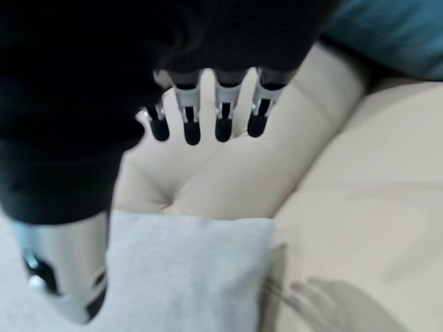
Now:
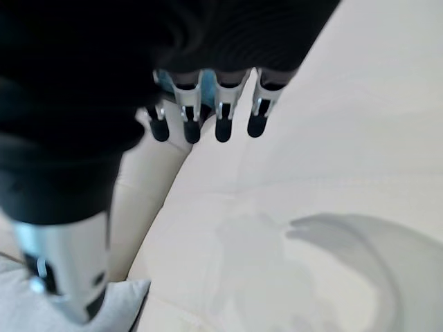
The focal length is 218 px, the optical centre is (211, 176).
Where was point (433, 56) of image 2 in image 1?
out of view
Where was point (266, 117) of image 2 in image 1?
on the gripper
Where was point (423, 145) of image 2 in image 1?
out of view
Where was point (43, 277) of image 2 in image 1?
on the gripper
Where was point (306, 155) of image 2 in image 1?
out of view
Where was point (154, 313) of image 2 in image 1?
out of view
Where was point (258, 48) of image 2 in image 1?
on the gripper
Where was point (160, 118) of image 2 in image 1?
on the gripper
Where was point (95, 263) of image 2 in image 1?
on the gripper
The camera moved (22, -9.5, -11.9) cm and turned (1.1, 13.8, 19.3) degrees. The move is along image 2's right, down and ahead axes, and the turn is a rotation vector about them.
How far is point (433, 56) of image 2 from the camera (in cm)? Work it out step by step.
Same point in image 1: out of view, so can't triangulate
Estimated depth ~ 21.0 cm
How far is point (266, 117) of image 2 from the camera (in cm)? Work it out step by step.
Same point in image 1: it moves with the camera, so can't triangulate
Estimated depth ~ 14.5 cm
